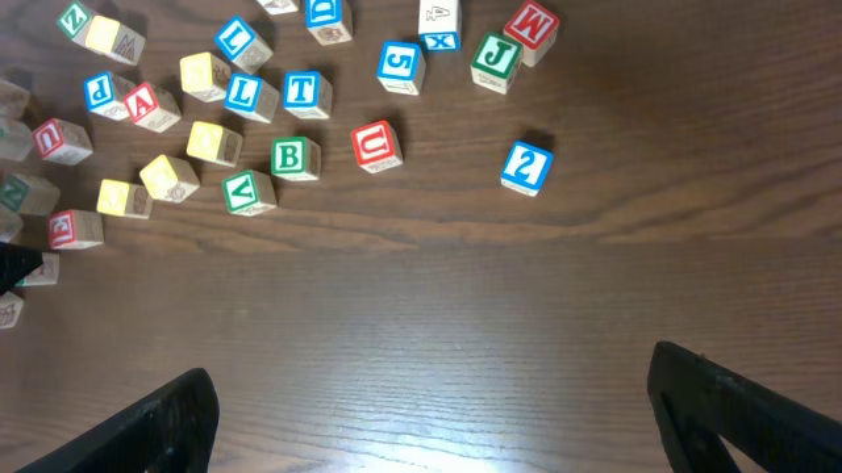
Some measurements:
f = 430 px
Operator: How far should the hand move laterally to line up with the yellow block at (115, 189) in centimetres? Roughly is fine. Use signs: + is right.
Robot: -27
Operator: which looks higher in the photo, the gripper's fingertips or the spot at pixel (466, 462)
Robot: the gripper's fingertips
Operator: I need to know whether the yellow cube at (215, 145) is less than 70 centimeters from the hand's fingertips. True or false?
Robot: true
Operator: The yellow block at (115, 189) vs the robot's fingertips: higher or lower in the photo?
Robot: higher
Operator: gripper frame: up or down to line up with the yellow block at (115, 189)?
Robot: down
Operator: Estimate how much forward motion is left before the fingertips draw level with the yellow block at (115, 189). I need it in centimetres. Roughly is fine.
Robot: 29
